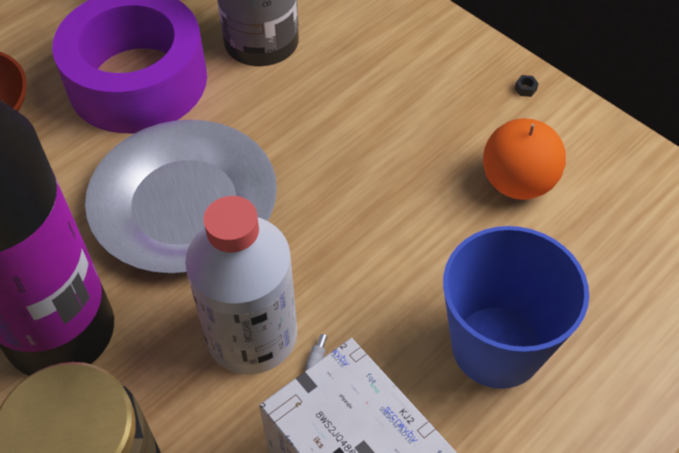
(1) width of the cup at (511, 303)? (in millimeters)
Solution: Looks like 86 millimetres.
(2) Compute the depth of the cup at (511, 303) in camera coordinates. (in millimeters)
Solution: I'd estimate 612 millimetres.
